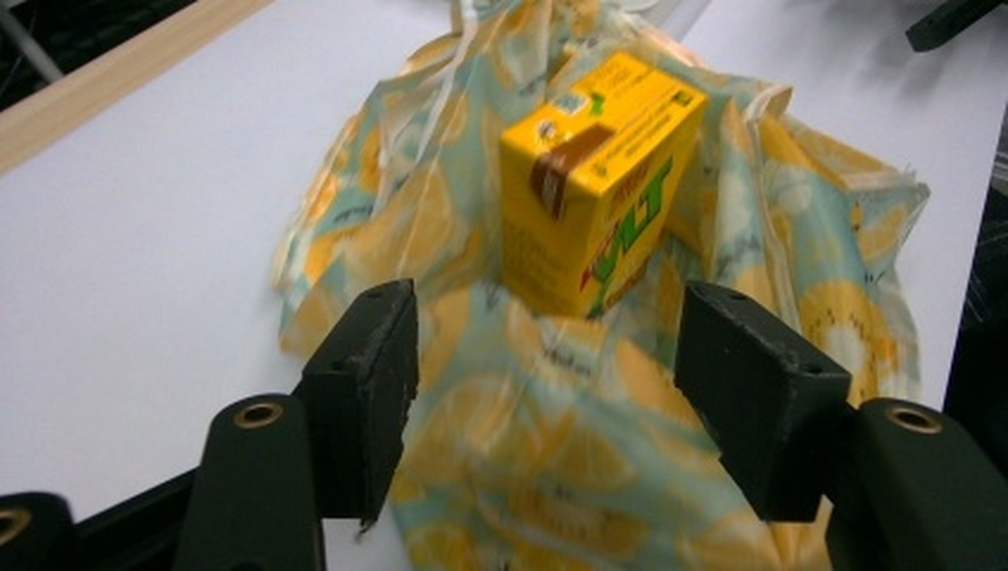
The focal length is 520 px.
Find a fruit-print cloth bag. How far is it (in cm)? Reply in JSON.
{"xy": [562, 474], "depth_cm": 13.6}
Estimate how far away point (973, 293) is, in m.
0.31
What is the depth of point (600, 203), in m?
0.17
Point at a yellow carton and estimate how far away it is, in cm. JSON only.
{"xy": [597, 153], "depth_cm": 17.4}
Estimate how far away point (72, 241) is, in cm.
28.5
